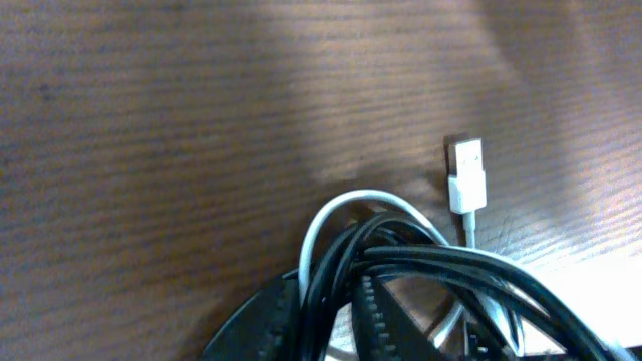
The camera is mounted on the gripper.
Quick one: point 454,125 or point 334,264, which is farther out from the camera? point 454,125
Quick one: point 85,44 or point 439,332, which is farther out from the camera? point 439,332
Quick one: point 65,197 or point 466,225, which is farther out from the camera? point 466,225
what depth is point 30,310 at approx. 0.077 metres
